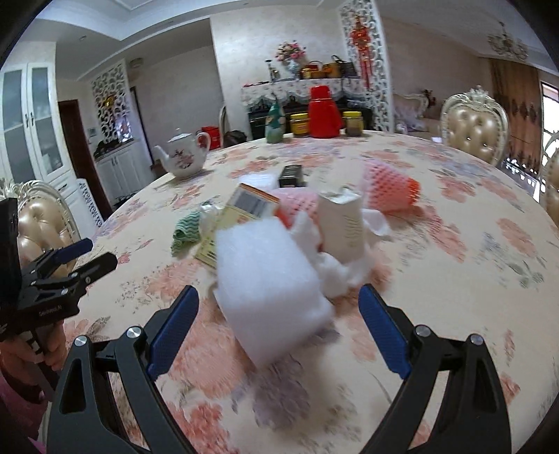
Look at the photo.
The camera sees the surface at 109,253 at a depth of 15 cm.
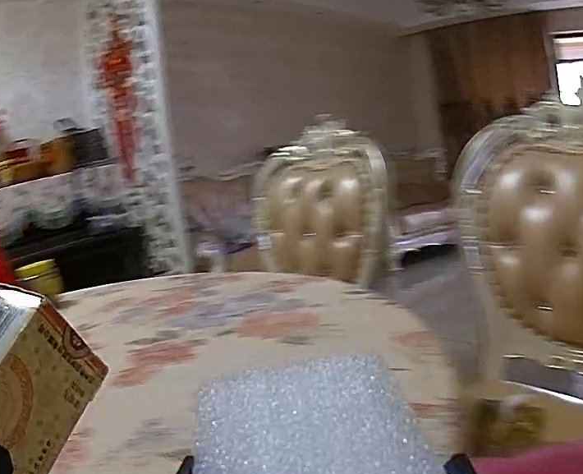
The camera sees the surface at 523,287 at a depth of 93 cm.
